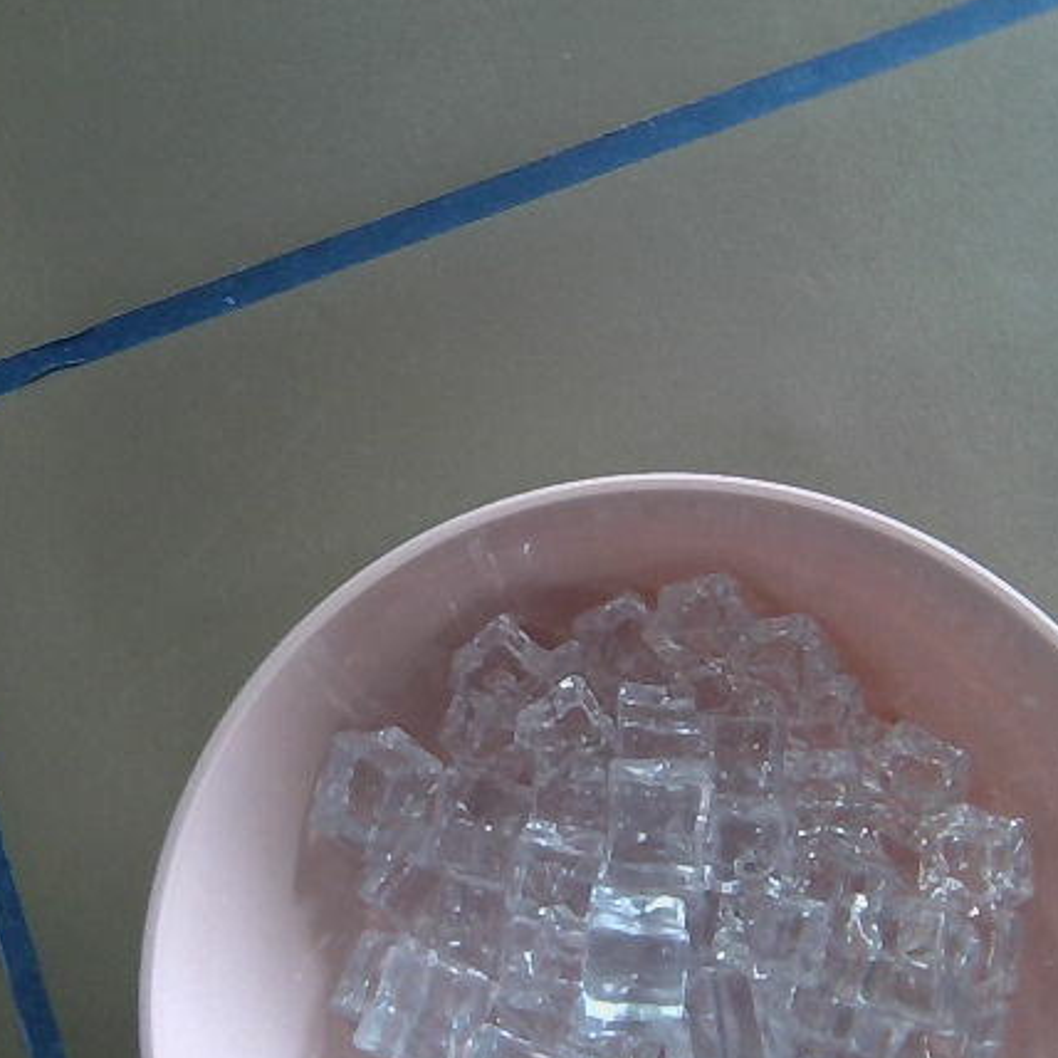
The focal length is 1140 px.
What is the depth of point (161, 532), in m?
0.33
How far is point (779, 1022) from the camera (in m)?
0.26
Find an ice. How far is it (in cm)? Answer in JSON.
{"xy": [376, 777], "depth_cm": 27.5}
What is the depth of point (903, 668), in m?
0.26
